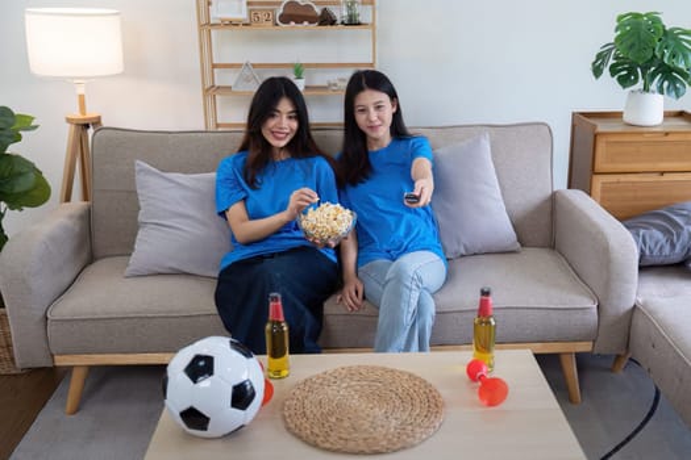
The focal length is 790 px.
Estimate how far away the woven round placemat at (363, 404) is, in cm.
165.2
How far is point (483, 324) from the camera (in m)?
1.798
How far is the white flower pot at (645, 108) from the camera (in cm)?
293.4
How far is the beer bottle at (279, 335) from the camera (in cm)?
178.0
